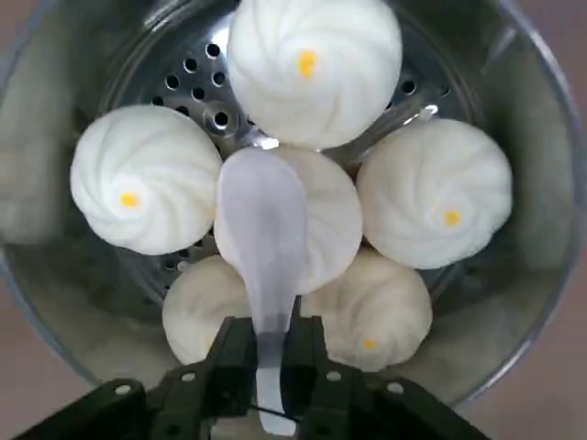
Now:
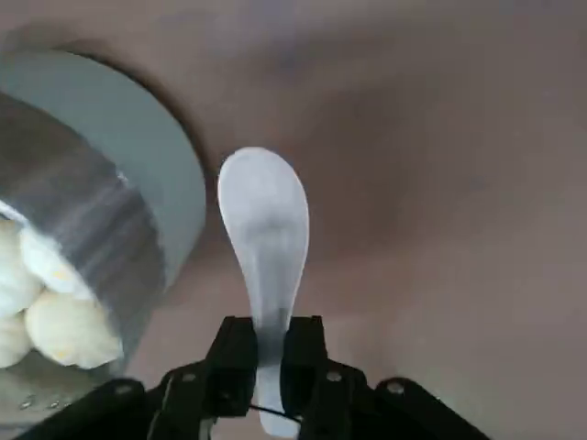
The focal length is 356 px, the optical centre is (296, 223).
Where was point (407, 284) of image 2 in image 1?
out of view
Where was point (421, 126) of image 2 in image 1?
out of view
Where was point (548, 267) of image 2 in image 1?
out of view
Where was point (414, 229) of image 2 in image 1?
out of view
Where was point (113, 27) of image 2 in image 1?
out of view
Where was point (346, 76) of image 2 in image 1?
out of view
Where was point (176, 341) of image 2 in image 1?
hidden
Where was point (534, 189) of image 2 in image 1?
out of view
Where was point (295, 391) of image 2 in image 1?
on the gripper
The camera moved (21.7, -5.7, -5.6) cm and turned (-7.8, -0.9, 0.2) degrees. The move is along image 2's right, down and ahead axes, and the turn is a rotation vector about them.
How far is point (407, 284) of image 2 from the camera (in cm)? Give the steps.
In image 1: out of view, so can't triangulate
Depth ≈ 44.7 cm
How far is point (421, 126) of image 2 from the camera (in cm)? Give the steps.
In image 1: out of view, so can't triangulate
Depth ≈ 34.1 cm
